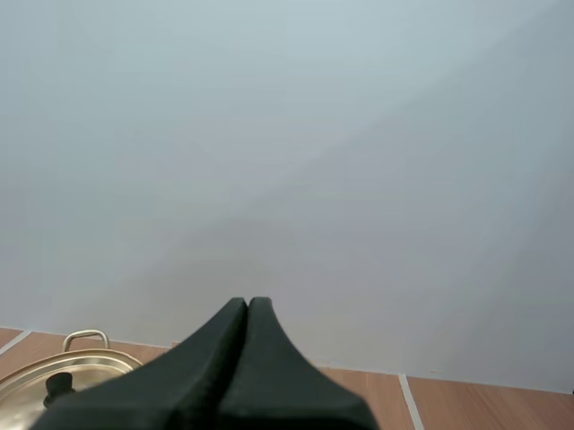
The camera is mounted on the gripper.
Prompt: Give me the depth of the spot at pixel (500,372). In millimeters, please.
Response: That's 487 mm.

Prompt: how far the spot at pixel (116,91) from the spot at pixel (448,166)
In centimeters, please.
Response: Roughly 39.5 cm.

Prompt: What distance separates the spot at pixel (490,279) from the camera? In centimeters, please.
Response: It's 44.8 cm away.

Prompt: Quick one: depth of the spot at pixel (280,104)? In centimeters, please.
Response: Its depth is about 39.3 cm.

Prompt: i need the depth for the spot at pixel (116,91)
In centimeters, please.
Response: The depth is 39.5 cm.

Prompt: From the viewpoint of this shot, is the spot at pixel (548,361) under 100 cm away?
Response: Yes.

